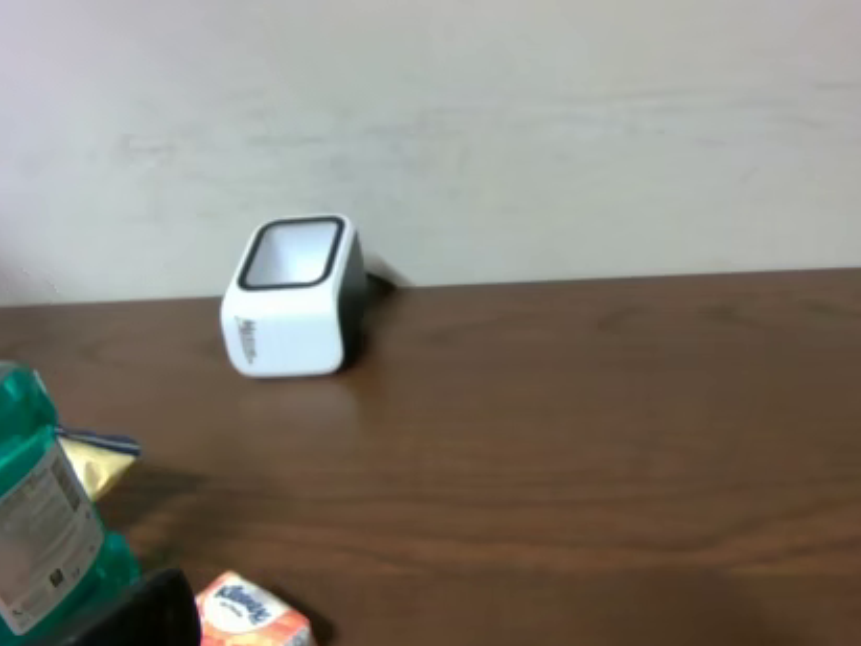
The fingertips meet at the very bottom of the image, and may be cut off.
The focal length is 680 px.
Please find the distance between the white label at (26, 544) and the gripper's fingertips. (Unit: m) about 0.259 m
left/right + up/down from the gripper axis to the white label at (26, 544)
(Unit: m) left: 0.196 m, then down: 0.099 m
